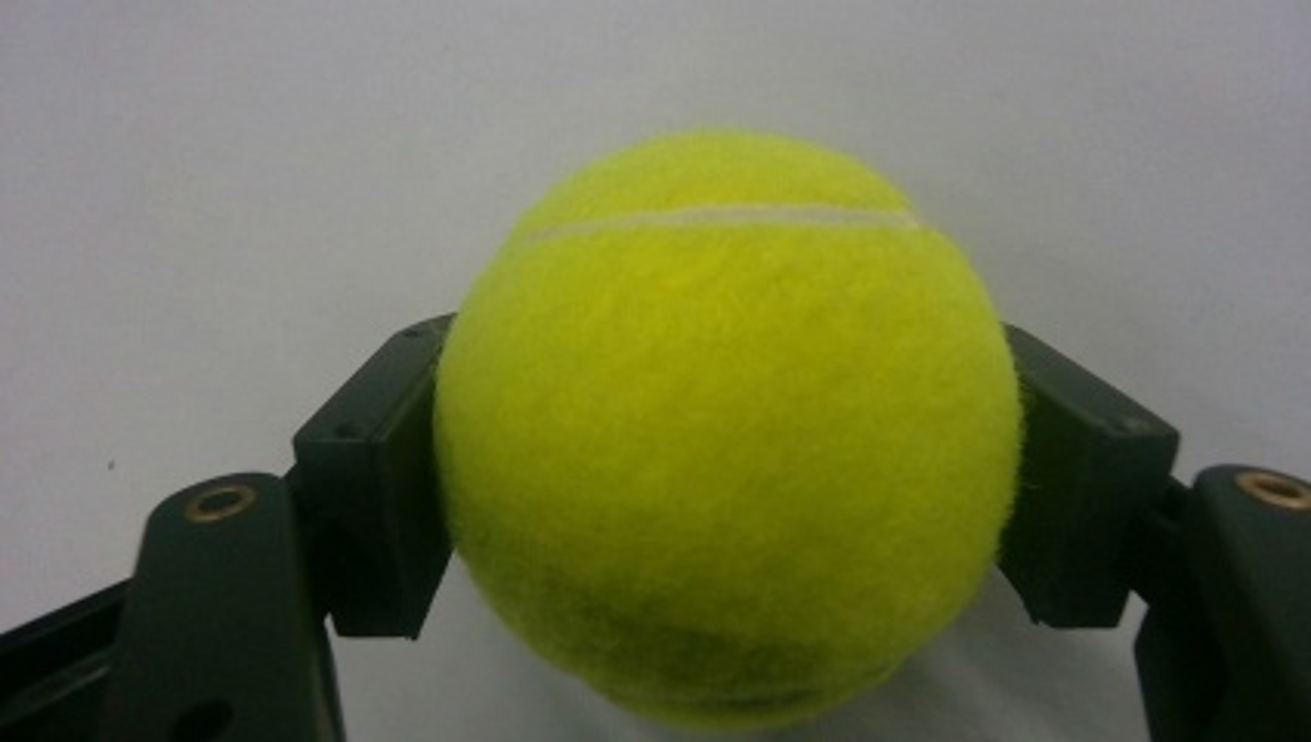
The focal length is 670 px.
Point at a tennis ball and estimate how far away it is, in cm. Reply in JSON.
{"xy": [725, 434], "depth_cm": 5.9}
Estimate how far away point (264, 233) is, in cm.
14.9
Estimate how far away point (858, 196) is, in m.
0.07
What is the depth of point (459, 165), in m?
0.14
